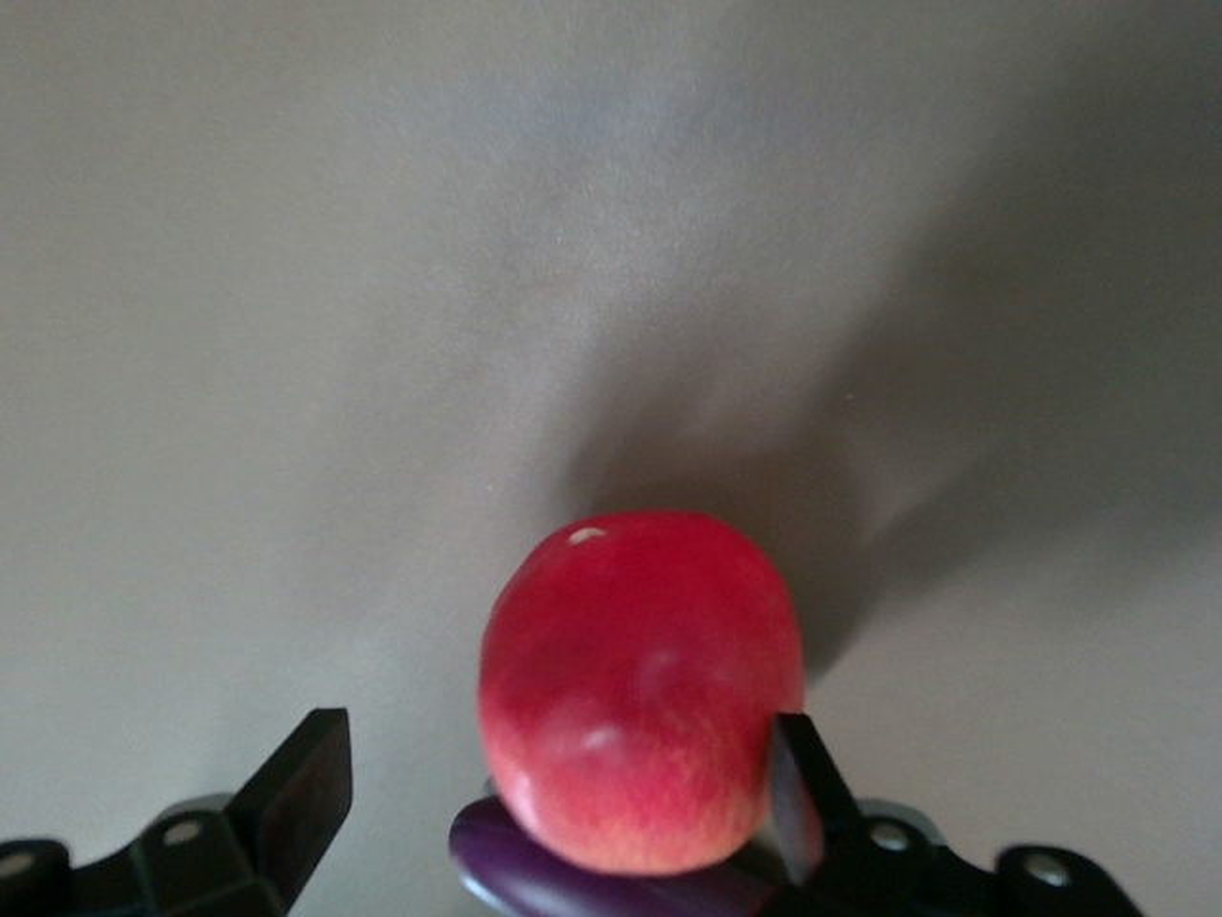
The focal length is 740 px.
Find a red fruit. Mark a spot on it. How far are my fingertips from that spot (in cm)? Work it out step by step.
Where the fingertips would meet: pixel (567, 730), depth ≈ 16.4 cm
Red fruit: pixel (642, 658), depth ≈ 13.5 cm
Ahead = object depth - fingertip depth = 13.5 - 16.4 = -2.9 cm
Right of the fingertips ≈ 1.6 cm
Down from the fingertips ≈ -2.4 cm
Distance = √(ahead² + right² + down²) = √((-2.9)² + 1.6² + (-2.4)²) = 4.1 cm
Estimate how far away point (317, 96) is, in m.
0.173
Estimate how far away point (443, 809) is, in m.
0.261
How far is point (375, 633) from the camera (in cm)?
23.7
